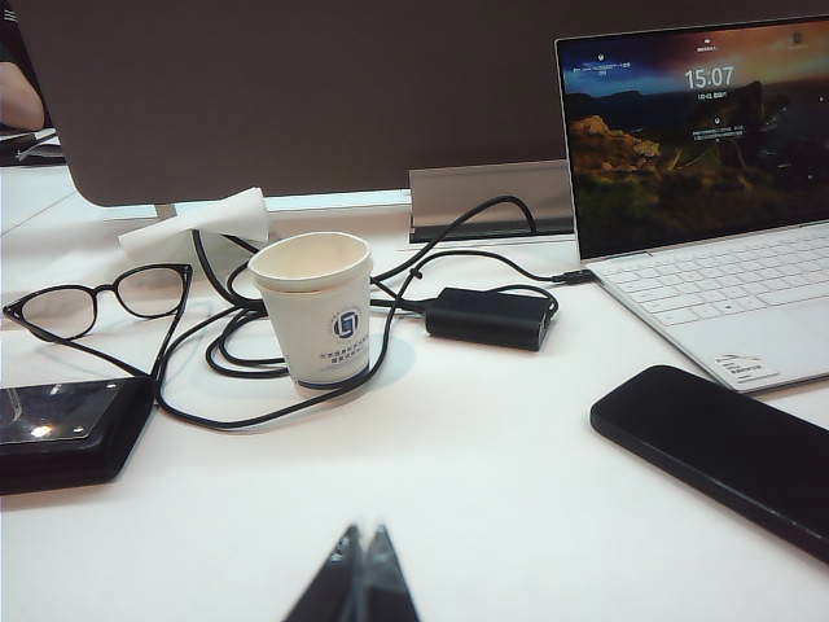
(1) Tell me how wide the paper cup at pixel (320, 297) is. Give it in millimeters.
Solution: Probably around 64 millimeters.
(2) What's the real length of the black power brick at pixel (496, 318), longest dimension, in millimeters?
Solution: Probably 93 millimeters.
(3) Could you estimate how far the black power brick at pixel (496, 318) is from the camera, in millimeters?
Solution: That's 435 millimeters.
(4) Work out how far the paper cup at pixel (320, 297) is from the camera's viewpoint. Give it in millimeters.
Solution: The camera is 347 millimeters from the paper cup at pixel (320, 297).
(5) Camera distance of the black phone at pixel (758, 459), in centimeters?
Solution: The black phone at pixel (758, 459) sits about 31 centimeters away.
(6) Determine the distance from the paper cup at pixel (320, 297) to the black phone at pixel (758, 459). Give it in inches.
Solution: Just about 10 inches.
